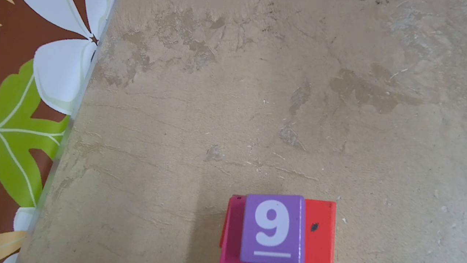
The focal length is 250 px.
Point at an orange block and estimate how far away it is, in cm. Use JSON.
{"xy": [319, 209], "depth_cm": 12.8}
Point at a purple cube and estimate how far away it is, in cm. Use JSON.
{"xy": [273, 244], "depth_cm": 11.2}
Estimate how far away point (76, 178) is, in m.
0.251
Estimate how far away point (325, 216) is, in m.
0.126
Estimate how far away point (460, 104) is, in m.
0.192
